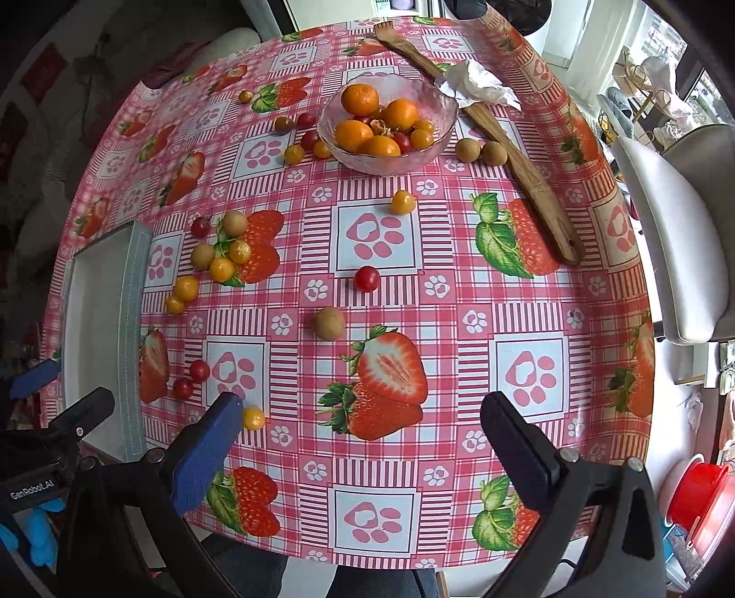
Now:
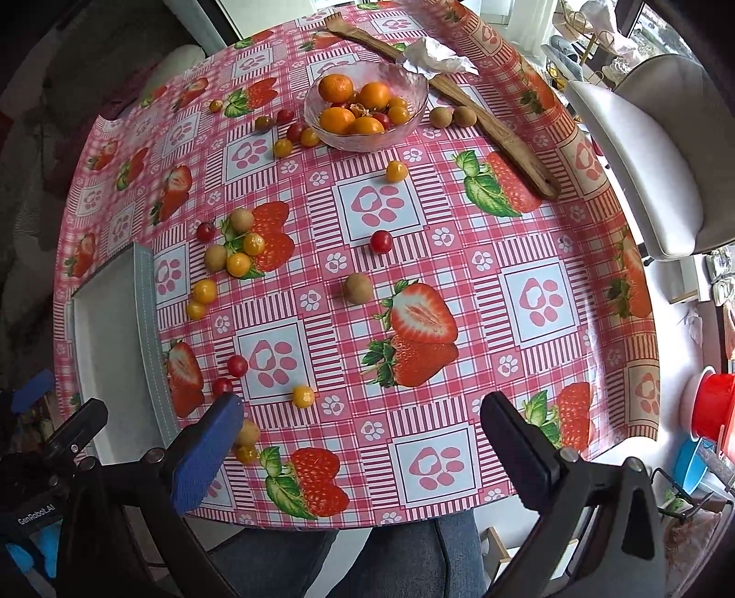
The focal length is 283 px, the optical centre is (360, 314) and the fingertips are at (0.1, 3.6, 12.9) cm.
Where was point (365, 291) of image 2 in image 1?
[334, 329]
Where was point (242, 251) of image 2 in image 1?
[228, 256]
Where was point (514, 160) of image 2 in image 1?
[539, 213]
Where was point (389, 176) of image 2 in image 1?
[395, 206]
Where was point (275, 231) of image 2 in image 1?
[265, 242]
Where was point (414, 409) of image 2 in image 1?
[361, 462]
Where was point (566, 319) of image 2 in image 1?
[554, 403]
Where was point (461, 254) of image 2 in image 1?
[452, 310]
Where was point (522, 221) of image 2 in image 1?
[533, 284]
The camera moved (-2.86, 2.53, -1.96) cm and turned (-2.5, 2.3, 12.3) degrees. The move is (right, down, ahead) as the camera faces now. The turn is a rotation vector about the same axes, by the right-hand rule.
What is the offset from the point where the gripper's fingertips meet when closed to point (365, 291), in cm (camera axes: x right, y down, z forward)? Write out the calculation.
Match in image 1: (334, 329)
Lens distortion: small
Without the rotation = (334, 329) rotated by (2.5, -2.3, -12.3) degrees = (325, 323)
Disparity in x = 325 - 365 = -40 px
Pixels from centre = 325 - 360 = -35 px
Depth = (focal length * move right - pixels from centre * move ahead) / disparity = (283 * (-2.86) - (-35) * (-1.96)) / (-40) = (-809.38 - 68.6) / (-40) = -877.98 / (-40) = 21.9 cm
Right of the camera = (x - centre x) * depth / focal length = (365 - 360) * 21.9 / 283 = 0.4 cm
Down from the camera = (y - centre y) * depth / focal length = (291 - 314) * 21.9 / 283 = -1.8 cm
From the fingertips = (right, down, depth) - fingertips = (0.4, -1.8, 21.9) - (0.1, 3.6, 12.9) = (0.3, -5.4, 9.0) cm
Is that point where the fingertips would close? no
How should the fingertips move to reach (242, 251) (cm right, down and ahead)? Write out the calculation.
Match in image 1: (228, 256)
Lens distortion: too large to triangulate
Depth by eye ≈ 26.5 cm
Right of the camera ≈ -12.0 cm
Down from the camera ≈ -6.3 cm
From the fingertips = (right, down, depth) - fingertips = (-12.0, -6.3, 26.5) - (0.1, 3.6, 12.9) = (-12.1, -9.9, 13.6) cm
Is that point where the fingertips would close? no
